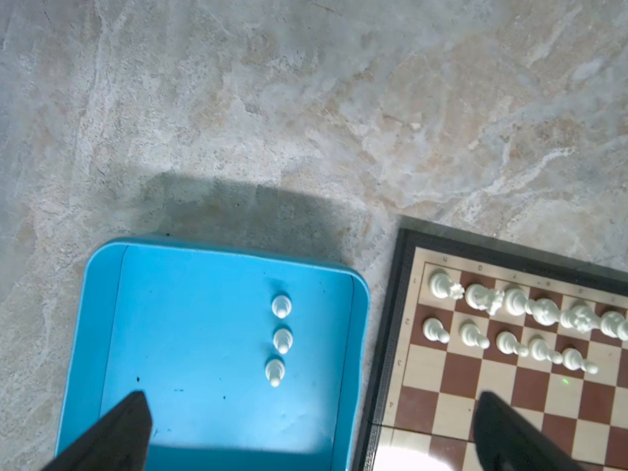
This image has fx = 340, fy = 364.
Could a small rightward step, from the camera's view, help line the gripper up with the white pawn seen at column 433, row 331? yes
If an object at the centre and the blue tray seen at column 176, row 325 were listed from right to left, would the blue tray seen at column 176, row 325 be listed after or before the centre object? after
